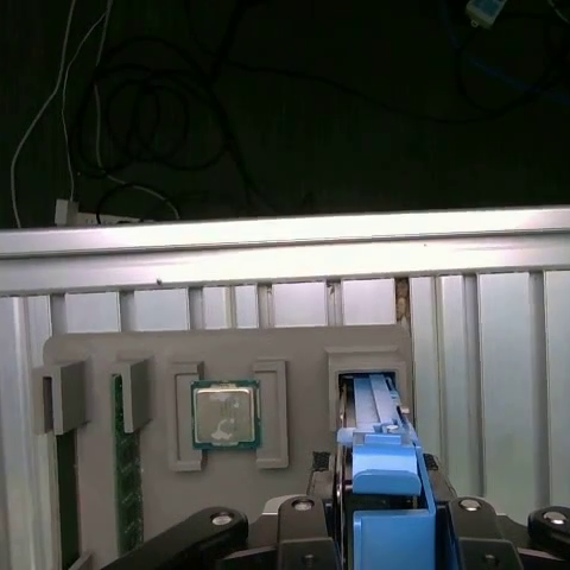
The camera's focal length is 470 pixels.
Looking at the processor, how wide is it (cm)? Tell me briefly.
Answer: About 3.6 cm.
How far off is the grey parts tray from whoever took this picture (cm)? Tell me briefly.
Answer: 26.0 cm from the camera.
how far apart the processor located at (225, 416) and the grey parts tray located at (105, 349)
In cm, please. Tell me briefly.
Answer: They're about 7.8 cm apart.
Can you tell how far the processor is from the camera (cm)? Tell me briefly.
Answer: 25.1 cm, roughly.
